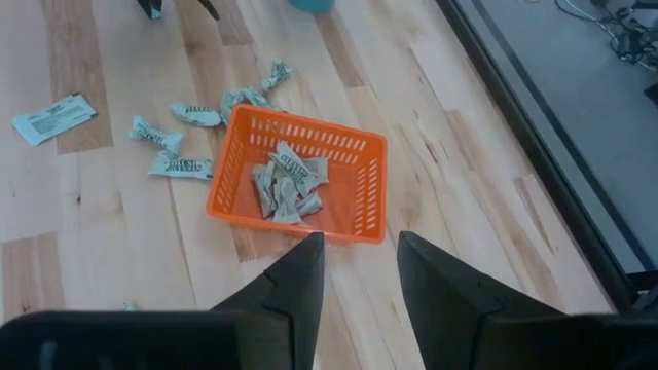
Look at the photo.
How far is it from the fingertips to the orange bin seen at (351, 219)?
24.6 centimetres
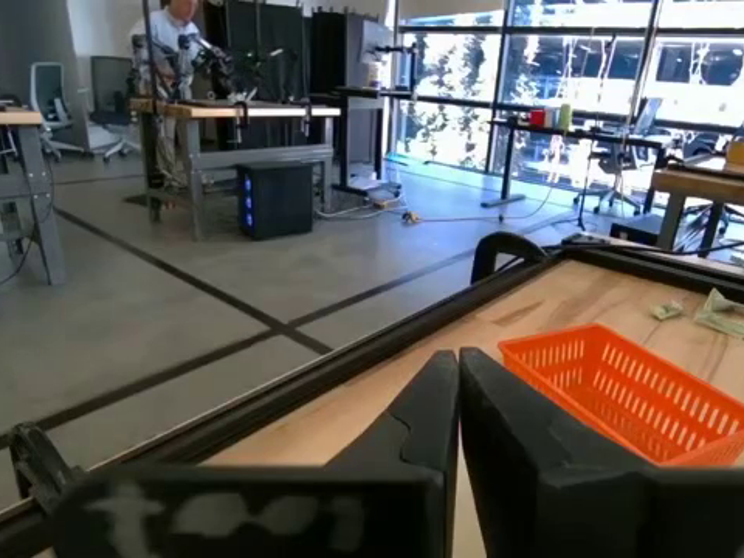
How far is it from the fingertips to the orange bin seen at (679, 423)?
32.7 centimetres
